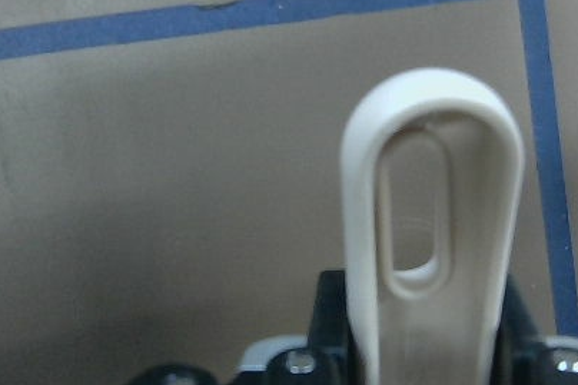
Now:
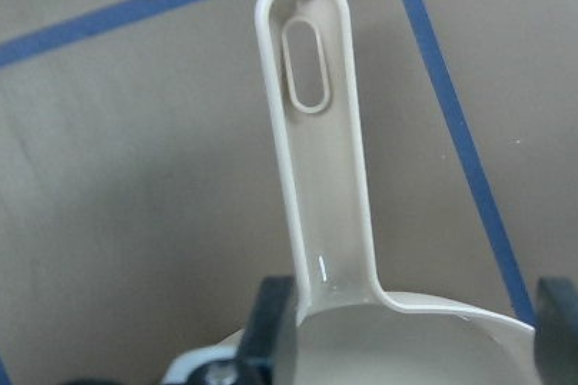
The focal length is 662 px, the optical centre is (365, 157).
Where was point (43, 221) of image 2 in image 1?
[9, 265]
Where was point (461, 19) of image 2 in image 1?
out of view
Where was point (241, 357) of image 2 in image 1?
on the gripper
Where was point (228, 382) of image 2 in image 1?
on the gripper
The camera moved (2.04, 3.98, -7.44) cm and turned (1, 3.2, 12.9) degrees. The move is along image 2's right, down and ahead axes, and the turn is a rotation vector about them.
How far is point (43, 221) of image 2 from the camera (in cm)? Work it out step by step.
Same point in image 1: (9, 265)
Lens distortion: small
Corrected for the turn = (9, 265) rotated by (-1, -3.2, -12.9) degrees = (-5, 364)
Shift in y = 364 - 221 = 143 px
Pixels from centre = 364 - 157 = 207 px
Depth = (focal length × move down - pixels from centre × move ahead) / shift = (662 × 3.98 - 207 × (-7.44)) / 143 = (2634.76 - (-1540.08)) / 143 = 4174.84 / 143 = 29.2 cm
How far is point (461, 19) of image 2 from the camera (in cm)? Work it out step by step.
Same point in image 1: out of view, so can't triangulate
Estimated depth ≈ 32.5 cm
